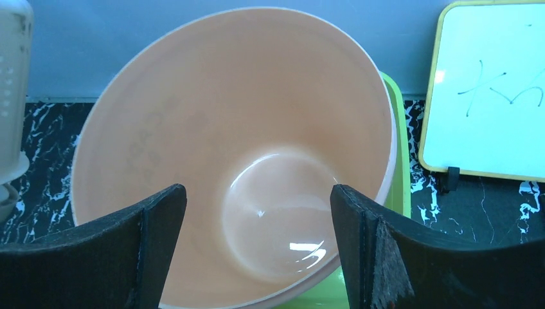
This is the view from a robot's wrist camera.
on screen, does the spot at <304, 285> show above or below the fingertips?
below
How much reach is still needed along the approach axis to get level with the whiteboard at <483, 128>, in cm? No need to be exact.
17 cm
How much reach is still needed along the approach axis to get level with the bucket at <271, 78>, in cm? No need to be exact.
17 cm
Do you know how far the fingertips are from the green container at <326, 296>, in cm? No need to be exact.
26 cm
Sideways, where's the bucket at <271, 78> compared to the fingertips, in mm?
10 mm to the right
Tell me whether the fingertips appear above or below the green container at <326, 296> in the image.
above
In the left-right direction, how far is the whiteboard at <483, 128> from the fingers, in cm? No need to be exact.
28 cm to the right
